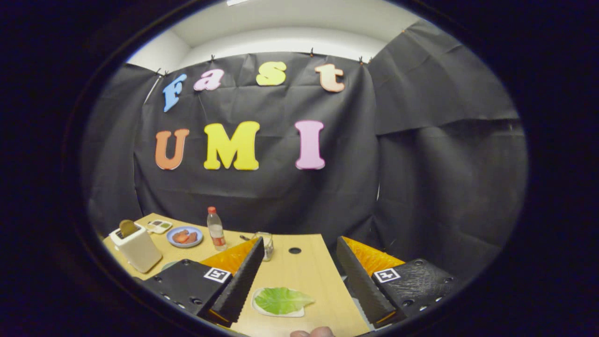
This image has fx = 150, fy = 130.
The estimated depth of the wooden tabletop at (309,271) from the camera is 42.5 centimetres.
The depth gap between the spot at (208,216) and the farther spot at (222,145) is 31.2 centimetres.
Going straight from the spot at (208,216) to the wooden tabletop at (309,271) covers 45.2 centimetres.
